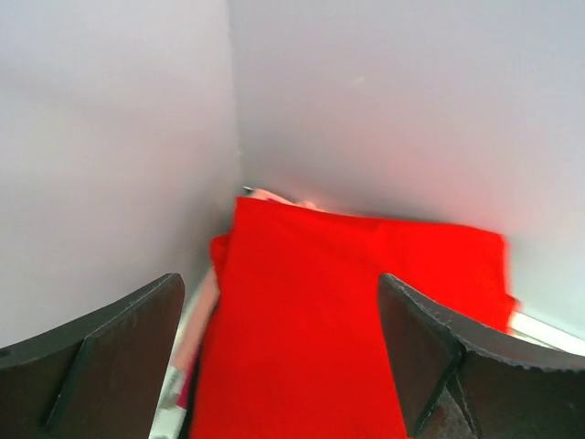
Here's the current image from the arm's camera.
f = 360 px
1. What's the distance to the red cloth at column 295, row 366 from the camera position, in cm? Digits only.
29.0
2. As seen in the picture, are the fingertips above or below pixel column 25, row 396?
above
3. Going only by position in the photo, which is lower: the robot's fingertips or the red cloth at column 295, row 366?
the red cloth at column 295, row 366
